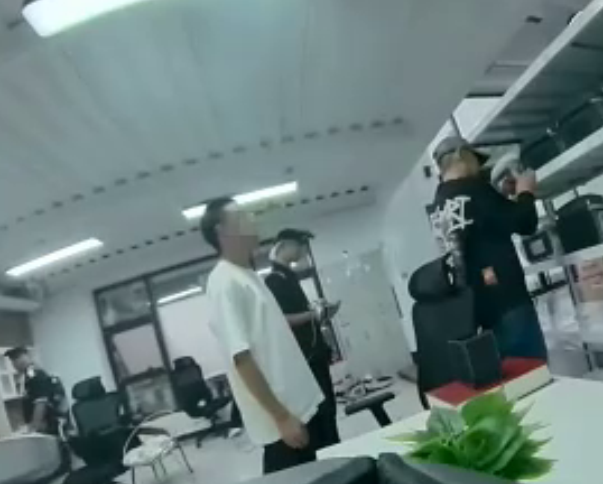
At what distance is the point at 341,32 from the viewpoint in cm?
243.3

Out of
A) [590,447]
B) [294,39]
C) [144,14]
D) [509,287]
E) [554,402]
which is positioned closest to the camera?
[590,447]

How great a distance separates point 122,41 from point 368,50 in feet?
6.009

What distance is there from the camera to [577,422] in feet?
1.443

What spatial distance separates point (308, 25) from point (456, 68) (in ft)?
5.354

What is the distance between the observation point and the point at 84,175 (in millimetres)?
3310

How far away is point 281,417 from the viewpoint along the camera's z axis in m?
1.122

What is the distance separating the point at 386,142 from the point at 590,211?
115.93 inches

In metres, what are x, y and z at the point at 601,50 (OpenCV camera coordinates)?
(1.288, -0.933, 1.088)

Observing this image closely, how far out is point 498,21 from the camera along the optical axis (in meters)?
2.366

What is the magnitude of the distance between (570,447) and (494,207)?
3.637ft

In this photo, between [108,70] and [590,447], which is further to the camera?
[108,70]

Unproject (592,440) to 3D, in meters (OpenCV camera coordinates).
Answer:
(0.463, 0.317, 0.366)

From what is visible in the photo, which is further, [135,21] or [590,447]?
[135,21]

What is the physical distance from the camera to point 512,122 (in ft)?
5.641

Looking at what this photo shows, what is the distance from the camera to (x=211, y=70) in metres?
2.536

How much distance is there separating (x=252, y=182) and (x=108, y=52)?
2.577m

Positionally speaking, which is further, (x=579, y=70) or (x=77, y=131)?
(x=77, y=131)

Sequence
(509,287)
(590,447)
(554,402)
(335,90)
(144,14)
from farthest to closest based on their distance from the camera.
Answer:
1. (335,90)
2. (144,14)
3. (509,287)
4. (554,402)
5. (590,447)

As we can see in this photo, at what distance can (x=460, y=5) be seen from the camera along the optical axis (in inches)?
88.47

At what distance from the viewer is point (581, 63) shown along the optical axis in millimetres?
1197

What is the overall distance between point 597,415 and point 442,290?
0.923 m

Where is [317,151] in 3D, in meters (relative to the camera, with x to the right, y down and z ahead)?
(0.168, -1.083, 4.056)
